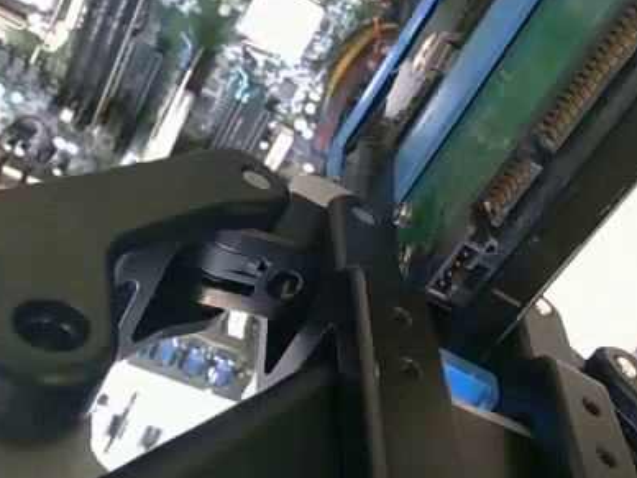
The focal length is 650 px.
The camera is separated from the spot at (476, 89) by 126 mm.
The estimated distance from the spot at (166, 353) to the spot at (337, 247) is 380 mm.
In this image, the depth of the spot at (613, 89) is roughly 96 mm.
